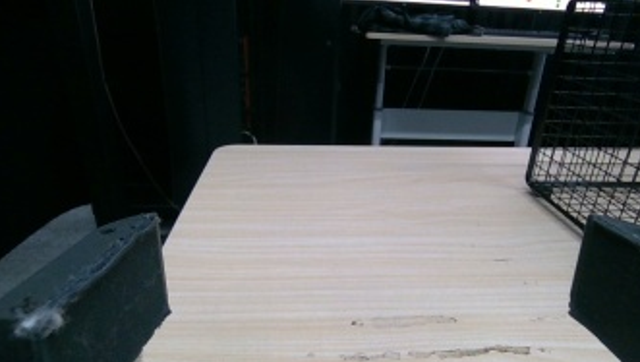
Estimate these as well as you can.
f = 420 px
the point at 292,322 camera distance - 21.9 cm
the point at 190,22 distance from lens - 130.6 cm
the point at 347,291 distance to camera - 24.5 cm
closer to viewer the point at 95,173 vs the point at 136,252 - The point at 136,252
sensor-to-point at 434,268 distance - 26.9 cm
